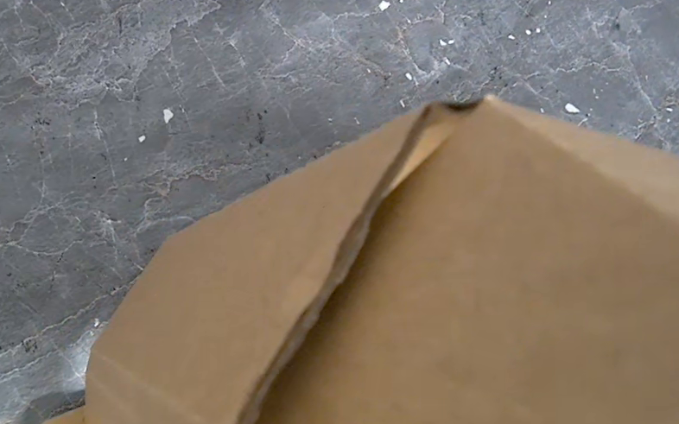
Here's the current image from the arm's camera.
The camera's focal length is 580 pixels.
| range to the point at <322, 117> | 0.291 metres |
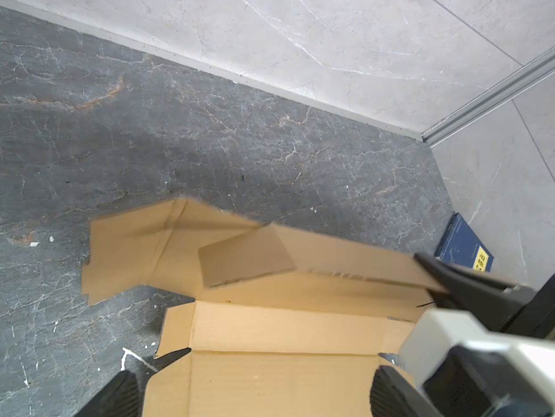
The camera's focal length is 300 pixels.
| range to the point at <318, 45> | 0.529 metres |
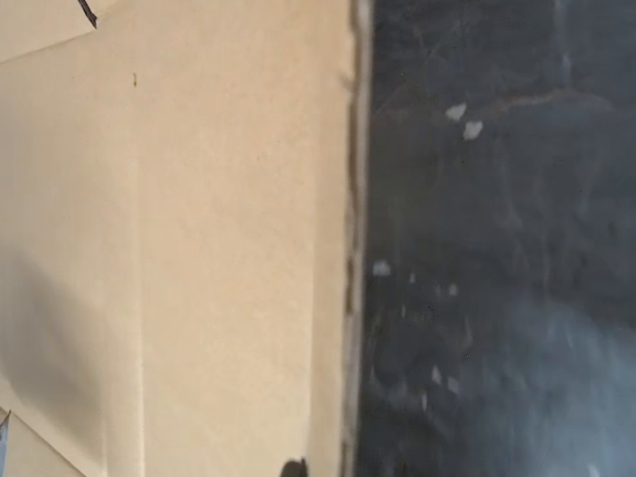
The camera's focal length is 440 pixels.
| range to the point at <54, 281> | 0.290 metres |
